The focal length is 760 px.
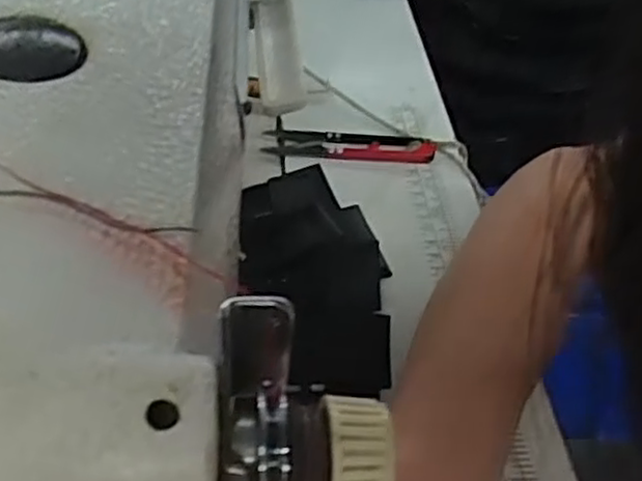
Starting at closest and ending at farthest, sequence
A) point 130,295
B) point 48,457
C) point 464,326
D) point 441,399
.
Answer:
point 48,457
point 130,295
point 441,399
point 464,326

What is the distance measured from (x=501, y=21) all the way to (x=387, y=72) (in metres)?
0.127

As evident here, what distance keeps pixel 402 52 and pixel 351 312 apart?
16.41 inches

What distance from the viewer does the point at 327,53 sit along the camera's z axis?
2.149 feet

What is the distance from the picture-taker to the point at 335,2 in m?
0.618

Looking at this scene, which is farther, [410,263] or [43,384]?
[410,263]

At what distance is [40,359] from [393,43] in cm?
65.3

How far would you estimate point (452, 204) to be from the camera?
457mm

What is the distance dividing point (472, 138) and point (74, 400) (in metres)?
0.773

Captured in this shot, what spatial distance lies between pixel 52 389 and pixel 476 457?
22.5 centimetres

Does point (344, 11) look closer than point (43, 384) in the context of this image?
No

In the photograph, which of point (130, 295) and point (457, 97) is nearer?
point (130, 295)

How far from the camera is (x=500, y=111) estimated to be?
817 millimetres

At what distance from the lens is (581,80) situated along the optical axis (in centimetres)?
80.8

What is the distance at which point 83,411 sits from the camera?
0.285ft

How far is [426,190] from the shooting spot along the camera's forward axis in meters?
0.463

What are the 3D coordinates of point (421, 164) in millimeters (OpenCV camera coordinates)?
(63, -47, 478)

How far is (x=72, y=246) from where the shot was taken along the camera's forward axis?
0.344 feet

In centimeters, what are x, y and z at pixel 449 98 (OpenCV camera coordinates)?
(13.3, -14.6, 79.5)

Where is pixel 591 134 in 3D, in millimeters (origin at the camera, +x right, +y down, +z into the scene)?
(296, -117, 850)

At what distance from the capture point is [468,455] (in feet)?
0.935

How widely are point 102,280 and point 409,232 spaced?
13.35 inches

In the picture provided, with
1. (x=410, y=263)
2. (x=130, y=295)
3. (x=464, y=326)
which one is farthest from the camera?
(x=410, y=263)
